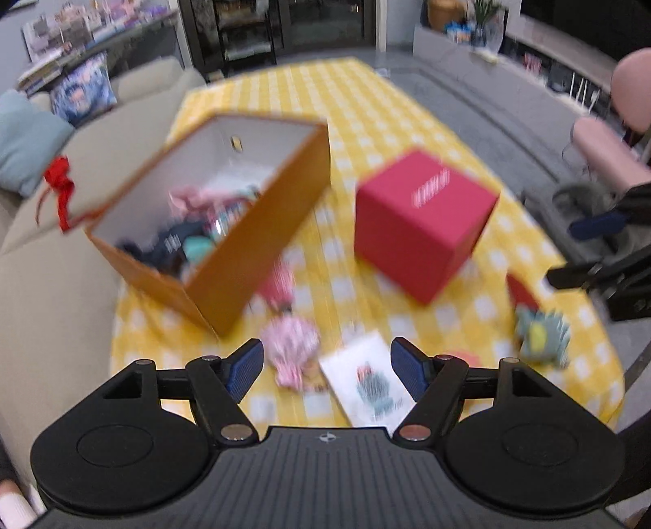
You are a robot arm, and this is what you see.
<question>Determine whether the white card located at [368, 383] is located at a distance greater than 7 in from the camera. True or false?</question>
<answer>true</answer>
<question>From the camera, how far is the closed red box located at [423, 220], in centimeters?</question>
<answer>25.8 cm</answer>
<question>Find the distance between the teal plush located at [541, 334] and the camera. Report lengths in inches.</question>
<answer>10.5 in</answer>
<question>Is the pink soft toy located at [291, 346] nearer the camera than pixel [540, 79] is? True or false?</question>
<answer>true</answer>
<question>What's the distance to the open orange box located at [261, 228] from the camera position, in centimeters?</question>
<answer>31.2 cm</answer>
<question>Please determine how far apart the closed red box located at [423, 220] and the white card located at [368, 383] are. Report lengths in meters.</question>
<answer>0.157 m</answer>
